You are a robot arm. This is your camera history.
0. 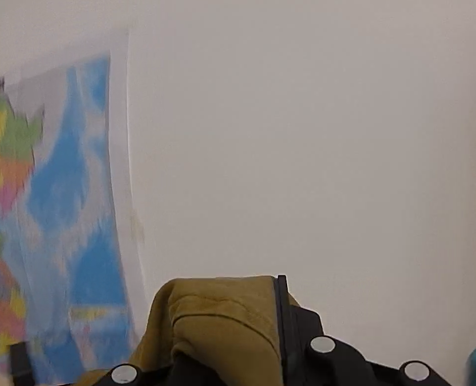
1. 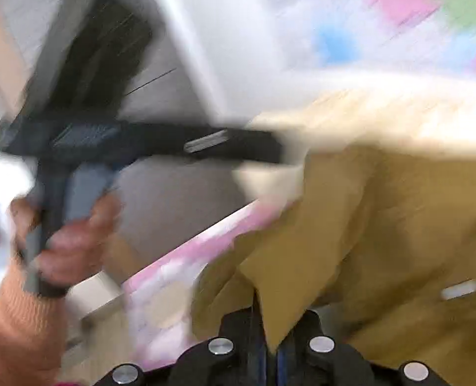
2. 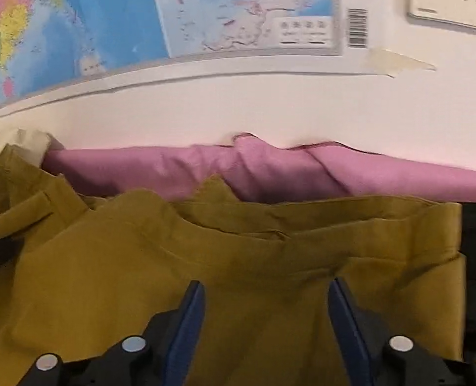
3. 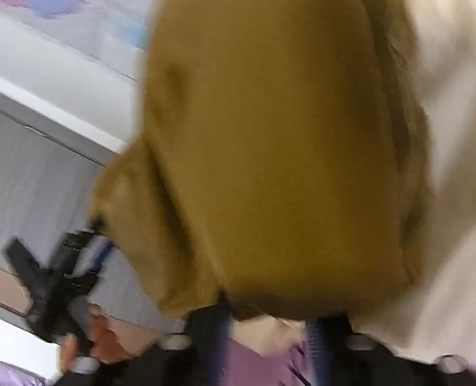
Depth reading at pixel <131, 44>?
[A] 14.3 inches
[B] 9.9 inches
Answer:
A
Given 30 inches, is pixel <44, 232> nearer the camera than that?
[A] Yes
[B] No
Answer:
B
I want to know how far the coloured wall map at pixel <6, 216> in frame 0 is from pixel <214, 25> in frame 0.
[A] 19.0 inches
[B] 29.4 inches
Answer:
A
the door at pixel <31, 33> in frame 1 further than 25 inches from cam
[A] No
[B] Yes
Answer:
B
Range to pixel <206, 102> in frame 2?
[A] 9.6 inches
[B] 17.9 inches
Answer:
A
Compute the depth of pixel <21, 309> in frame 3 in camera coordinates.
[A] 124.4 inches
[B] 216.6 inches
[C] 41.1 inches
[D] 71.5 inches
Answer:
C
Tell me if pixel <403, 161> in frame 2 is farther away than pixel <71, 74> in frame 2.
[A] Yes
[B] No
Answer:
B
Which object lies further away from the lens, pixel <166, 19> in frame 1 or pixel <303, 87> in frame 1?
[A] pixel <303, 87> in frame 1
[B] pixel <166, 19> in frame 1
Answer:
B
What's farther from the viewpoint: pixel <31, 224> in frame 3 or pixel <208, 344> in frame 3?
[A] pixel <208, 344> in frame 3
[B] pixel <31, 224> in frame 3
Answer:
B
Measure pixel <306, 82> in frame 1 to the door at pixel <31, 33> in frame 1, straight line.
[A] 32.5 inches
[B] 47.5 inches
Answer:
B
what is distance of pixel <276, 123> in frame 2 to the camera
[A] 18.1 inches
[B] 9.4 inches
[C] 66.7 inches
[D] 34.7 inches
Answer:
B
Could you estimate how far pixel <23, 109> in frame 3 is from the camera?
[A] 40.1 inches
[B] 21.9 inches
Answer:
A
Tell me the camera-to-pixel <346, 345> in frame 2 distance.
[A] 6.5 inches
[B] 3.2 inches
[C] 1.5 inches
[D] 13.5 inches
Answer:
B
